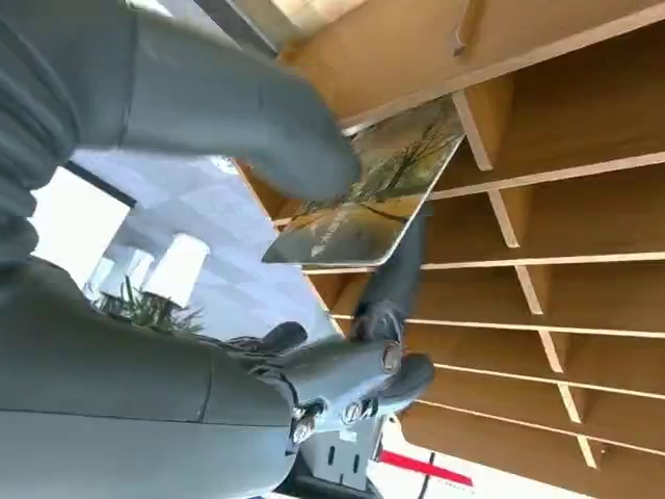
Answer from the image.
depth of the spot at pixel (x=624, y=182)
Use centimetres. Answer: The spot at pixel (x=624, y=182) sits about 11.4 centimetres away.
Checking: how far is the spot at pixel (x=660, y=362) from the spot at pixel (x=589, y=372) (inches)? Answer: Approximately 0.7 inches.
